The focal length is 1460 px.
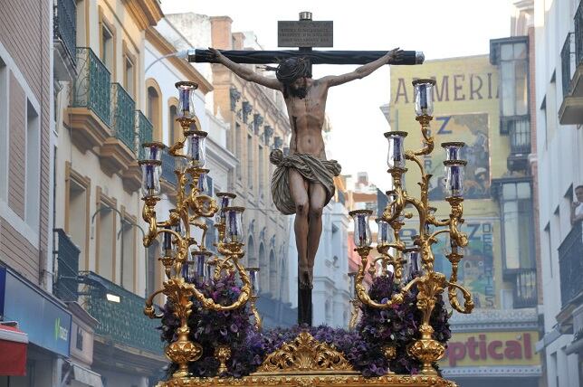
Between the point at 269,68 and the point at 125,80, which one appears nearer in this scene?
the point at 269,68

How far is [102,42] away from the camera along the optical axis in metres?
28.2

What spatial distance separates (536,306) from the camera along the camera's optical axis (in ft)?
179

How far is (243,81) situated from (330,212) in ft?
57.9

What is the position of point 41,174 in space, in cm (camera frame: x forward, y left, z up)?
(2059, 353, 27)

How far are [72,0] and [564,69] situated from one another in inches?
456

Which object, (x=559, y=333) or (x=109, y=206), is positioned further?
(x=559, y=333)

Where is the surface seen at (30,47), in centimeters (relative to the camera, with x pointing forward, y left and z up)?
(2006, 359, 201)

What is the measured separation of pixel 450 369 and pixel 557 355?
16.2m

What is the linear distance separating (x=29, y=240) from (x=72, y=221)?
6.72 meters

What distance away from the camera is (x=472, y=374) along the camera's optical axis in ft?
188

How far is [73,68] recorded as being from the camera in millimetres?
23641

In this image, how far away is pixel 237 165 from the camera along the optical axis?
4634 centimetres

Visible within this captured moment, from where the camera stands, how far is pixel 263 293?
50.2 meters

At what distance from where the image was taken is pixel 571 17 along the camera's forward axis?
3158 centimetres

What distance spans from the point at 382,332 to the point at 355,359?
10.5 inches

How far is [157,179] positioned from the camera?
10633mm

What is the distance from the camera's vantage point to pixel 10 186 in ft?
60.4

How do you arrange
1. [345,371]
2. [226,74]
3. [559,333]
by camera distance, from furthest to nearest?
[226,74], [559,333], [345,371]

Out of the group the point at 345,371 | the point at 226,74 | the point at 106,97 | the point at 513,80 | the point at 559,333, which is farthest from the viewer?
the point at 513,80

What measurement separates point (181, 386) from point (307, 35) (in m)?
3.02

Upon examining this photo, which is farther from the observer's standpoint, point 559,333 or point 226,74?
point 226,74

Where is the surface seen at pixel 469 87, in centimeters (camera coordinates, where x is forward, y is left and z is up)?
(6291, -766, 458)
